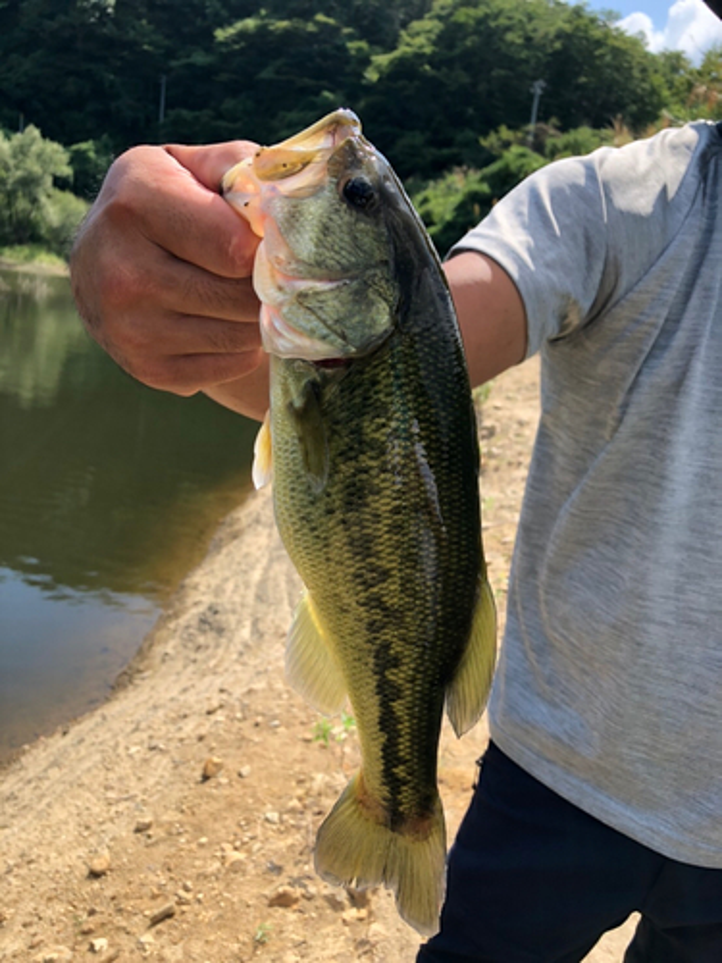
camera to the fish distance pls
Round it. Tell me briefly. Estimated at 43 centimetres.
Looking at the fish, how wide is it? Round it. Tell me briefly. Best guess: 8 centimetres.
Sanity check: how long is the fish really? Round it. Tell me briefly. Approximately 33 centimetres.
